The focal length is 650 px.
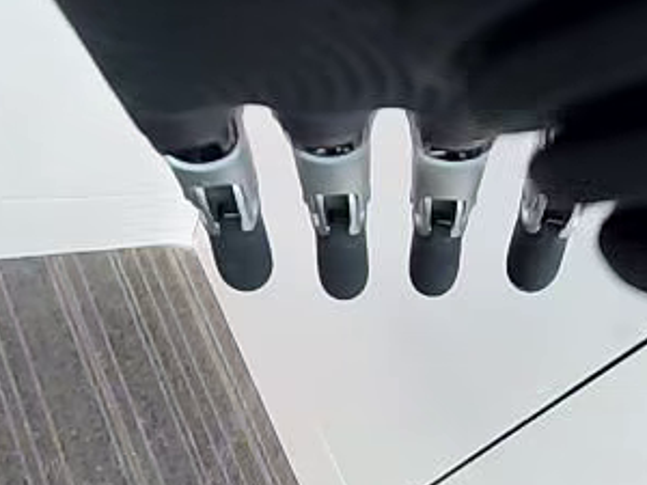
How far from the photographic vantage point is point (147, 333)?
735 mm

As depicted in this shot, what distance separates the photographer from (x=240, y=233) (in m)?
0.152

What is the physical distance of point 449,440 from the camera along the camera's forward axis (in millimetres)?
464

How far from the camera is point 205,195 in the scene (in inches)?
5.56

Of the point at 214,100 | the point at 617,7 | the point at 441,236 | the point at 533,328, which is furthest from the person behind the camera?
the point at 533,328

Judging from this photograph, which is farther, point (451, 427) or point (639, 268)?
point (451, 427)

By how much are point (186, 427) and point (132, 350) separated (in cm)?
10.2

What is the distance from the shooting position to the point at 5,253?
711mm

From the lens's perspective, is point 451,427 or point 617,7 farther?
point 451,427

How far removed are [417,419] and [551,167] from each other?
0.442 m

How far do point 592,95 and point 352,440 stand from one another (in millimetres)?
558

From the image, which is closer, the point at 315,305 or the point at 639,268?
the point at 639,268

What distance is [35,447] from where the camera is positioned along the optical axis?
0.625 metres

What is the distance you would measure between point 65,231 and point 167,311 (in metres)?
0.132

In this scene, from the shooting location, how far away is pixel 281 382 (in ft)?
2.281

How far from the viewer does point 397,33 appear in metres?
0.075

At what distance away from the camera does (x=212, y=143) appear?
0.391 feet

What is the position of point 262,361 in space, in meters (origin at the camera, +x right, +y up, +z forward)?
(-0.068, -0.129, 0.725)

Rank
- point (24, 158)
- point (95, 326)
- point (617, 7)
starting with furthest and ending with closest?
point (95, 326) → point (24, 158) → point (617, 7)

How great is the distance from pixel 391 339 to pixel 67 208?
0.352 metres

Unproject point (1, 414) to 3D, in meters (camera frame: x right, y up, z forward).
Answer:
(-0.292, -0.159, 0.632)

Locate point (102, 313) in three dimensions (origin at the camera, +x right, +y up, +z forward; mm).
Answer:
(-233, -76, 729)

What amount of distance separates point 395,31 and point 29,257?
728mm
